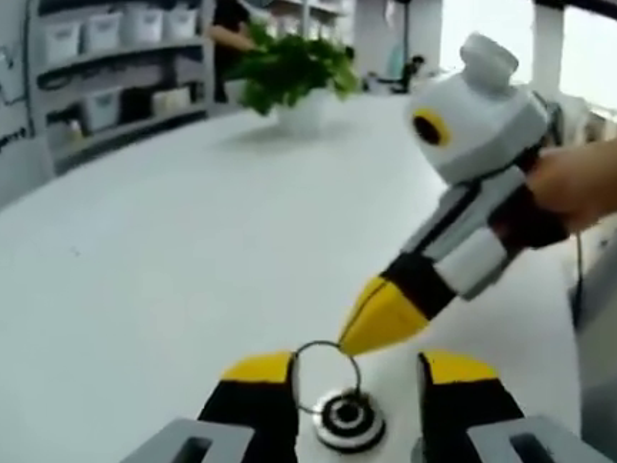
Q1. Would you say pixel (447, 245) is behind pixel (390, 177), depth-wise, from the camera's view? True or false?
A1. false

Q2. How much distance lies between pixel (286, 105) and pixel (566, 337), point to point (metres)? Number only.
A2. 0.758

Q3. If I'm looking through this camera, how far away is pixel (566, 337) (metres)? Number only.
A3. 0.183

